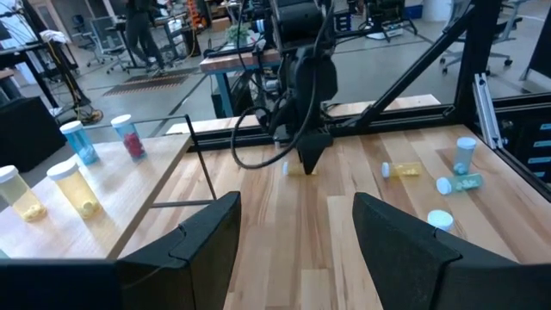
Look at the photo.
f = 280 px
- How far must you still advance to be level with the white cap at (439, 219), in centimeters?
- 18.7 centimeters.
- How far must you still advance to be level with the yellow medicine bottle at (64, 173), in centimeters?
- 15.5 centimeters.
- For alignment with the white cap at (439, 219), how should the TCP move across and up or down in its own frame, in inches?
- 7.1 inches to the right and 4.9 inches down.
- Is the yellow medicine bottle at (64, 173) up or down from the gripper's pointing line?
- Down.
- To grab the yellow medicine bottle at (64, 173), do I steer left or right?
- Left.
